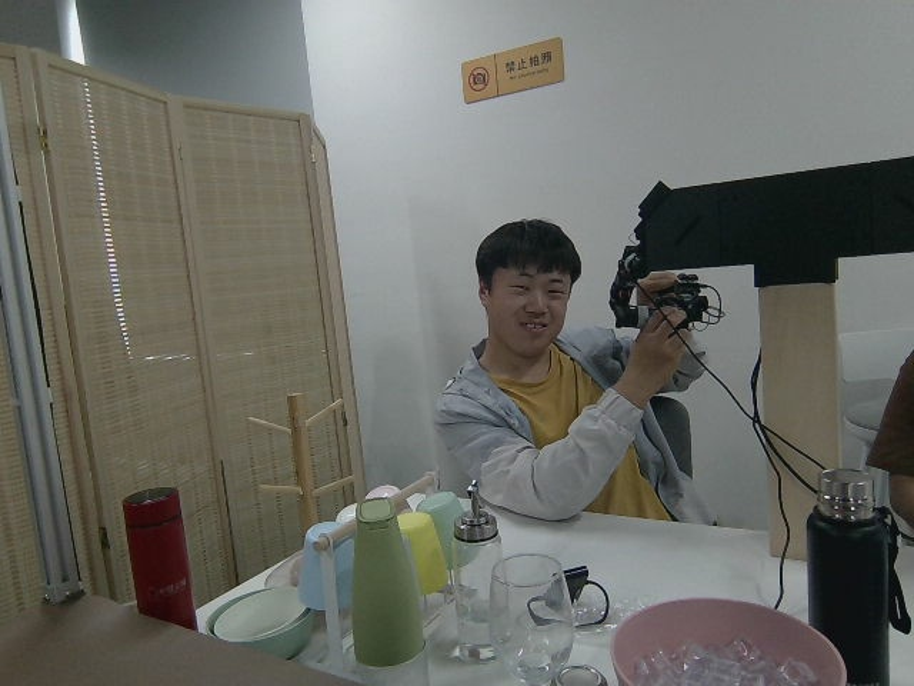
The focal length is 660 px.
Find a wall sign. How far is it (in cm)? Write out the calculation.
Position in the image: (534, 65)
Edges: (463, 81), (563, 58)
Size in pixels = sqrt((563 - 463)**2 + (81 - 58)**2) = 103 px
True size ~ 38.7 cm
Depth = focal length * true size / size in pixels = 660 * 38.7 / 103 = 248.0 cm
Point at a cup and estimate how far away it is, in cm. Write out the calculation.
Position in the image: (417, 525)
Edges: (412, 511), (438, 589)
Size in pixels = sqrt((438 - 412)**2 + (589 - 511)**2) = 82 px
True size ~ 9.8 cm
Depth = focal length * true size / size in pixels = 660 * 9.8 / 82 = 78.9 cm
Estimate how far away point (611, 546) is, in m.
1.059
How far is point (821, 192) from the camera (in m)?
0.866
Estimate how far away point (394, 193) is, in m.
2.701
